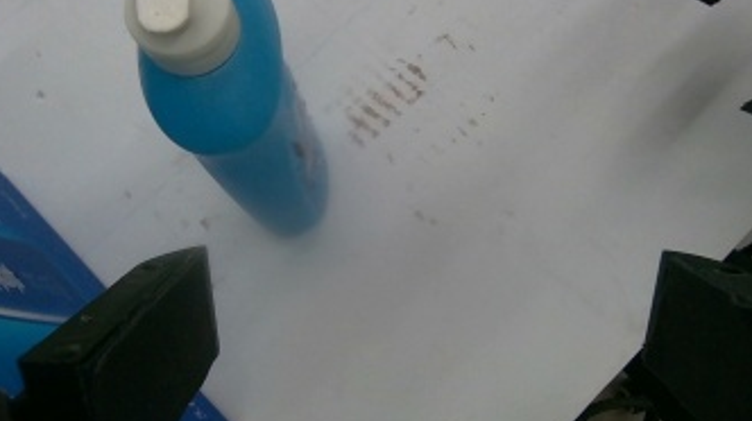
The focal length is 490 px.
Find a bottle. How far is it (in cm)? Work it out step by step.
Pixel: (227, 105)
Edges: (156, 124), (291, 78)
Size in the image = sqrt((291 - 156)^2 + (124 - 78)^2) = 143 px
Physical size: about 5.2 cm
Depth = focal length * physical size / size in the image = 490 * 5.2 / 143 = 17.8 cm
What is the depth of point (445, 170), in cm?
33.7
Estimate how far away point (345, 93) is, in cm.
34.6
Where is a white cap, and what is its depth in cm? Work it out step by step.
Pixel: (182, 26)
Edges: (125, 19), (238, 19)
Size in the image = 238 - 125 = 113 px
Physical size: about 3.3 cm
Depth = focal length * physical size / size in the image = 490 * 3.3 / 113 = 14.3 cm
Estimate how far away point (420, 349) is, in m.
0.318
